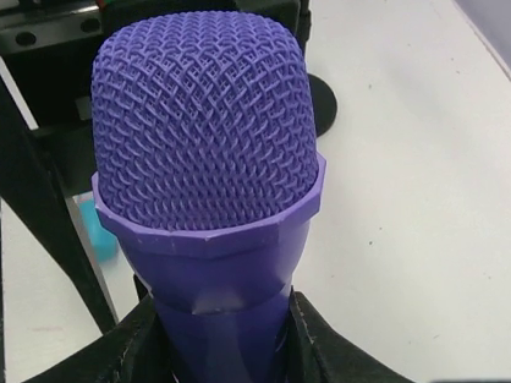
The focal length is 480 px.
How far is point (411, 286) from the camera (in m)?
0.527
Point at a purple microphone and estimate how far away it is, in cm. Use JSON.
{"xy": [209, 176], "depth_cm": 8.7}
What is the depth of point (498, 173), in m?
0.602
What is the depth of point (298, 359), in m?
0.101
